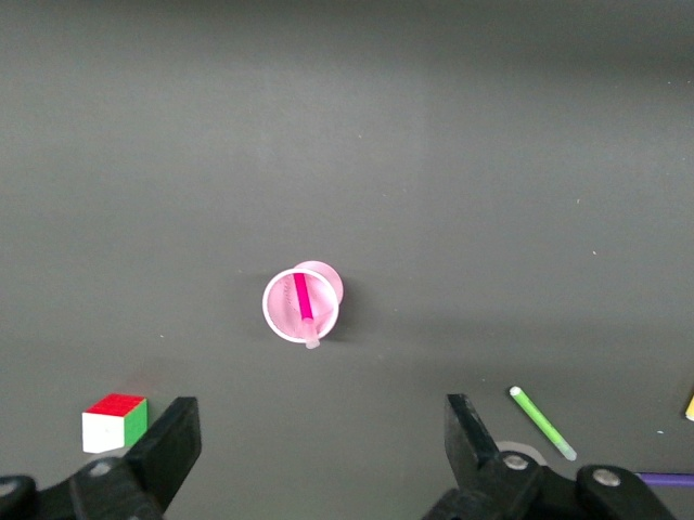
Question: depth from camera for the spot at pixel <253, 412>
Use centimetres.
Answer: ~62.7 centimetres

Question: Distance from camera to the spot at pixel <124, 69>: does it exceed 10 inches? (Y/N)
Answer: Y

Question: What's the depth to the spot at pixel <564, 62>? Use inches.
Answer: ~20.5 inches

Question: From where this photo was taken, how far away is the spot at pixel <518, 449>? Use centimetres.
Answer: ~59.8 centimetres

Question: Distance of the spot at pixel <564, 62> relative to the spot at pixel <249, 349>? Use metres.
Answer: ~0.567 metres

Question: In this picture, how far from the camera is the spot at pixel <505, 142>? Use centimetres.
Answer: ~54.0 centimetres

